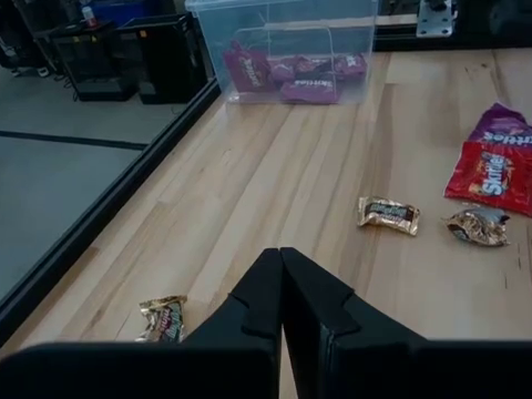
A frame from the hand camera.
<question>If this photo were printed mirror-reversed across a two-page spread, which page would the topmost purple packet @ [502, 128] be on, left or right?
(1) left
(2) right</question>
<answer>(1) left</answer>
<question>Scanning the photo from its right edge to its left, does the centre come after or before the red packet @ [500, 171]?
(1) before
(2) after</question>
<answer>(2) after</answer>
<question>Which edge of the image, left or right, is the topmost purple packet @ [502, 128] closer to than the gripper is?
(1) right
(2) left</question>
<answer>(1) right</answer>
